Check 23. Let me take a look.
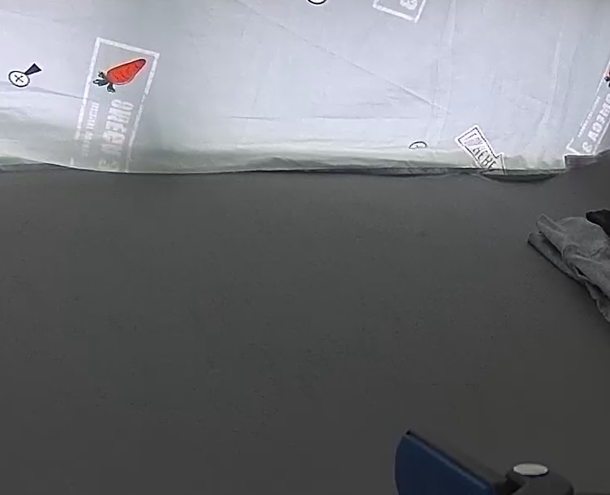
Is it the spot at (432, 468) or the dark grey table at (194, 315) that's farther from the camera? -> the dark grey table at (194, 315)
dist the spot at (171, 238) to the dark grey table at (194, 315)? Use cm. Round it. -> roughly 15 cm
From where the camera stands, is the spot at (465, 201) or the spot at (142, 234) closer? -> the spot at (142, 234)
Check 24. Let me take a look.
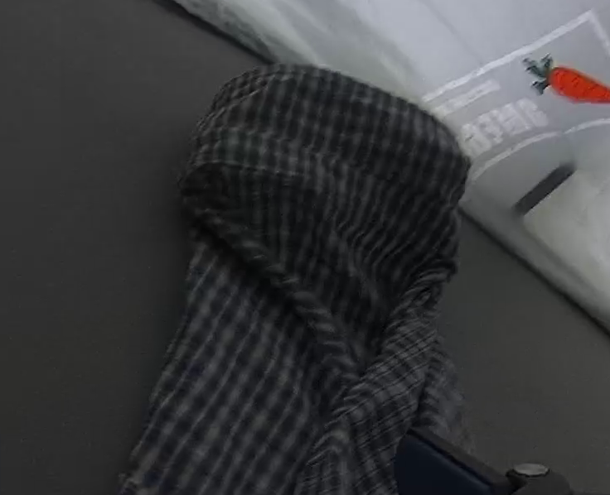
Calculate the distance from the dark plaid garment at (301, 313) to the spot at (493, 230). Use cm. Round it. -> roughly 25 cm
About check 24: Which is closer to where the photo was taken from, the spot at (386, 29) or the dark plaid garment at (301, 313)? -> the dark plaid garment at (301, 313)
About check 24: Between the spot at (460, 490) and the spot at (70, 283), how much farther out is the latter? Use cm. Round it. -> roughly 17 cm
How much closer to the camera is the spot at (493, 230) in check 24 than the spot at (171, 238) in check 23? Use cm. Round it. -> 21 cm
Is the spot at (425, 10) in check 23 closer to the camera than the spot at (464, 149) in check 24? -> no
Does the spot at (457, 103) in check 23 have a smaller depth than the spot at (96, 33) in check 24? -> no
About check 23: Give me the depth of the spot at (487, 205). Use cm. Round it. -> roughly 93 cm
